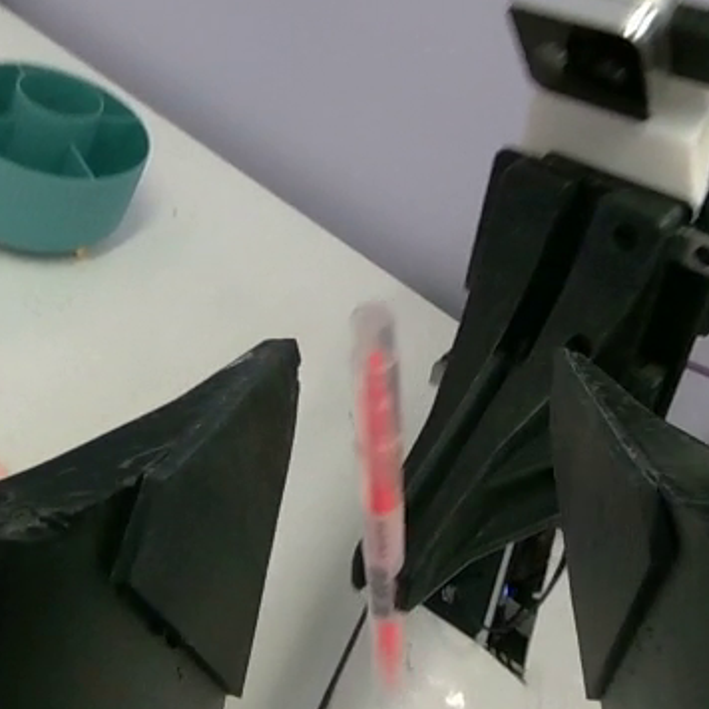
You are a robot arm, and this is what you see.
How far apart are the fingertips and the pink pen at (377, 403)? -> It's 12 millimetres.
